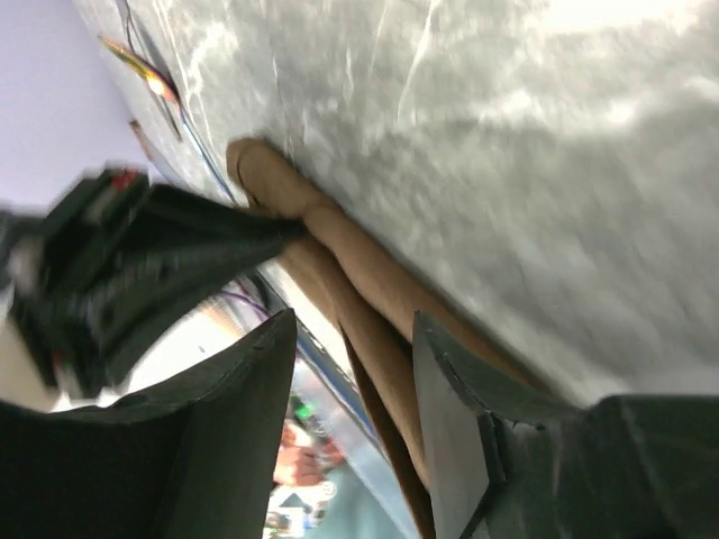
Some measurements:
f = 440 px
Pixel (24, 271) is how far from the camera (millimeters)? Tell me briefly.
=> The camera is separated from pixel (24, 271) by 153 mm.
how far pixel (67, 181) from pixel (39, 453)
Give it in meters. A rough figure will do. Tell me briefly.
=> The direct distance between pixel (67, 181) and pixel (39, 453) works out to 0.79 m.
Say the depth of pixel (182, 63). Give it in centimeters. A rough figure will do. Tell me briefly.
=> Measured from the camera, pixel (182, 63) is 29 cm away.
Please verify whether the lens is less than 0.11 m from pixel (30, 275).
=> no
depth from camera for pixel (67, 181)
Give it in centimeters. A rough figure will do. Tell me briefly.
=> Pixel (67, 181) appears at a camera distance of 68 cm.
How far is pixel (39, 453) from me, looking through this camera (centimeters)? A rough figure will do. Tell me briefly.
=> Pixel (39, 453) has a depth from the camera of 4 cm.
